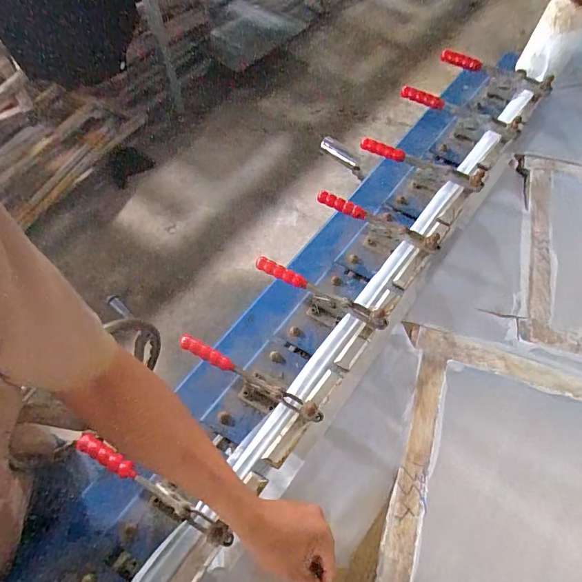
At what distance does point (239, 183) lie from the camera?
1644 mm

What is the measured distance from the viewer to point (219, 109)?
1650 millimetres

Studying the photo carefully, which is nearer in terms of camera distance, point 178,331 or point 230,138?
point 178,331

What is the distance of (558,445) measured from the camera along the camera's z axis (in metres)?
0.549

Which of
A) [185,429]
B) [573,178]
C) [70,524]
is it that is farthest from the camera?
[573,178]

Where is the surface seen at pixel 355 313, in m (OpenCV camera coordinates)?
(0.094, 0.033, 0.568)

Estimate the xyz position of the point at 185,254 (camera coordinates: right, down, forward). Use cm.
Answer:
(-40.7, -14.2, 149.6)

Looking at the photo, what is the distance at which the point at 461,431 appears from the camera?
56.9 cm

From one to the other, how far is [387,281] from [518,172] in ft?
1.322

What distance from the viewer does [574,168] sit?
771mm

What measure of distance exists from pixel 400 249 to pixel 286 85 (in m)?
1.556

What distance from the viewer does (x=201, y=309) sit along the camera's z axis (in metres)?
1.370

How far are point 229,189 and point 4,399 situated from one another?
4.619 feet

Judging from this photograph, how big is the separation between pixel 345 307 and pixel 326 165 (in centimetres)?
114.7

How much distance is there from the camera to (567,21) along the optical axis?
2.770ft

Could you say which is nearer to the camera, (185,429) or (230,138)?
(185,429)

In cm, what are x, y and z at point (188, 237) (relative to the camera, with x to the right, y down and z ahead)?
(-39.8, -20.7, 151.1)

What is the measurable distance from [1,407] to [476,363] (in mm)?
577

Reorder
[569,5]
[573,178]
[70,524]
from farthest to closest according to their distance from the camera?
[569,5]
[573,178]
[70,524]

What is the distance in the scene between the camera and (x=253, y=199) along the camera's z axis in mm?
1615

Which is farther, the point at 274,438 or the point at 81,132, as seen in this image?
the point at 81,132

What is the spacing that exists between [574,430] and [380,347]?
0.292 meters

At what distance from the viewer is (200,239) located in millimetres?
1489
